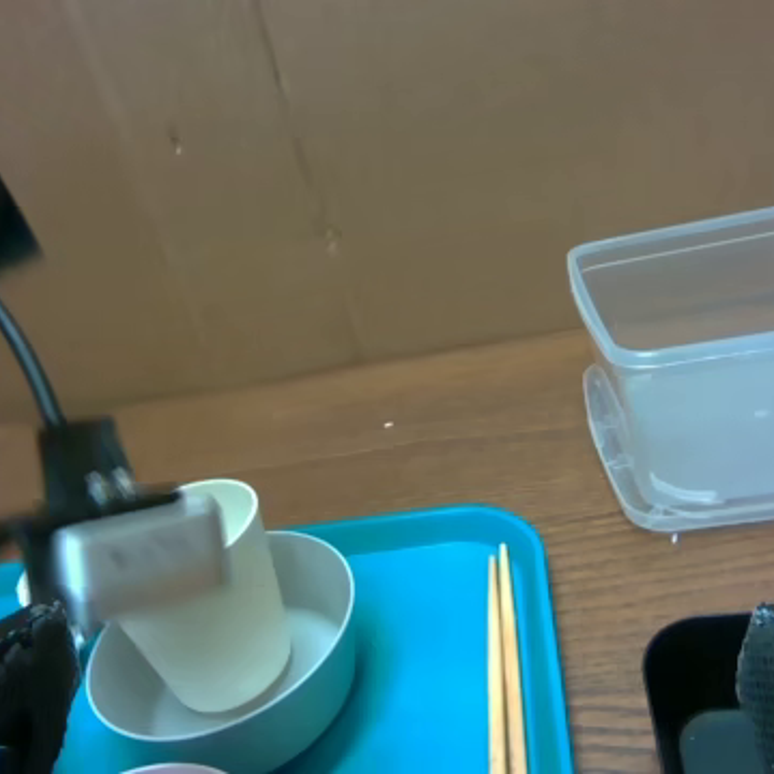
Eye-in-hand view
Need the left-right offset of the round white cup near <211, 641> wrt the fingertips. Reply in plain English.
It comes to 8.1 centimeters left.

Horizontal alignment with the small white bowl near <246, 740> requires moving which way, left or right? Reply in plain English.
Easy: left.

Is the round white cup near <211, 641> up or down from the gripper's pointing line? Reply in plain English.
In the gripper's frame, the vertical direction toward the round white cup near <211, 641> is down.

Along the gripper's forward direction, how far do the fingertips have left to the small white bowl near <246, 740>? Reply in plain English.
11.4 centimeters in the pointing direction.

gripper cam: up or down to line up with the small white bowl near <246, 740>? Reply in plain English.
Go down to aim at the small white bowl near <246, 740>.

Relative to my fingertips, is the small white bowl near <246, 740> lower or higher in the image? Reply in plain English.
In the image, the small white bowl near <246, 740> appears lower than the fingertips.

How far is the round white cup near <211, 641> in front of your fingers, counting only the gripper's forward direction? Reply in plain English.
14.6 centimeters more.

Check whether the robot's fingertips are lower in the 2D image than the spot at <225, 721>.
No.

